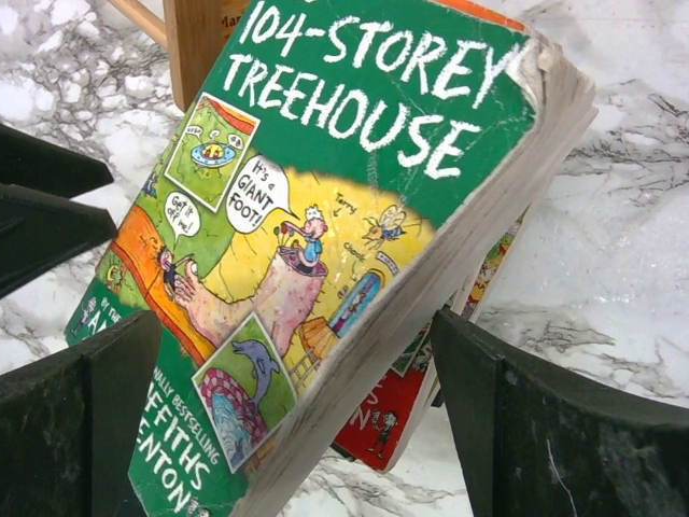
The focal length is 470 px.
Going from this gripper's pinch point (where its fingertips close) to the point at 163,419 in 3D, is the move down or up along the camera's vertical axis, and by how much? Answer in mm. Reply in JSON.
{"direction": "down", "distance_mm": 40}

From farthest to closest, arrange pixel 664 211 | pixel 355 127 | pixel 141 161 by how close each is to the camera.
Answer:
pixel 141 161, pixel 664 211, pixel 355 127

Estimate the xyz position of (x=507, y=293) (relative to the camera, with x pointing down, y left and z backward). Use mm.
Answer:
(24, -109, -321)

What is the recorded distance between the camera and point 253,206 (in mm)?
160

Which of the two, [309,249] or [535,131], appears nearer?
[535,131]

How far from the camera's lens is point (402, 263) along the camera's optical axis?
130mm

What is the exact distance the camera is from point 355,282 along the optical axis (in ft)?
0.445

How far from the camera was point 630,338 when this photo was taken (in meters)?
0.296

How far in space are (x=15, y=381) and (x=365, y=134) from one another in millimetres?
109

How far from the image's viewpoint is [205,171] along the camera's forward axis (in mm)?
175

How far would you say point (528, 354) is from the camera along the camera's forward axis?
0.104m

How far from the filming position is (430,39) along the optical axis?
138 millimetres

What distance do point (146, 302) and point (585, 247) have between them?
0.265m

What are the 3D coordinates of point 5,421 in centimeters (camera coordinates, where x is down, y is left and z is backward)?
(2.6, 5.4, -7.0)

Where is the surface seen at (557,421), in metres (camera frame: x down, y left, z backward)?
(0.026, -0.034, -0.076)

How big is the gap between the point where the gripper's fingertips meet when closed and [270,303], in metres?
0.009

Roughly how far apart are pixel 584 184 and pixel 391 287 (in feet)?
0.769

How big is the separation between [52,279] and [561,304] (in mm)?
475

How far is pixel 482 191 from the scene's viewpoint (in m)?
0.124

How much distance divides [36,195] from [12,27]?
19.03 inches

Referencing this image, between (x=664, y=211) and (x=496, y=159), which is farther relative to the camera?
(x=664, y=211)

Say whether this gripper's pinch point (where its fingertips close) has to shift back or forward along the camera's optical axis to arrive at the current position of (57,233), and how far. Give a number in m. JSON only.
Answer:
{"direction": "forward", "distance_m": 0.039}

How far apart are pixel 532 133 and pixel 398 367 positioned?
0.393 feet

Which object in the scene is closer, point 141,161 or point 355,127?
point 355,127

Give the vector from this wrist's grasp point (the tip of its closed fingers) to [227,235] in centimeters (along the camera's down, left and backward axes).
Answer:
(-2.8, 2.5, -1.5)

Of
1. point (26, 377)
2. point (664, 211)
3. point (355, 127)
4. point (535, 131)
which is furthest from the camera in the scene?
point (664, 211)

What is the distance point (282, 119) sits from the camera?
0.160 m
